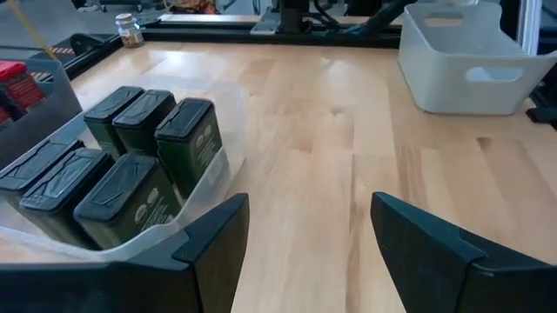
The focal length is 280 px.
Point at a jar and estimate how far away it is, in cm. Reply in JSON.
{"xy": [128, 26], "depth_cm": 56.6}
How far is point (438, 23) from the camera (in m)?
0.457
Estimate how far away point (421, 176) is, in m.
0.288
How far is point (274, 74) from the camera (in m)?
0.469
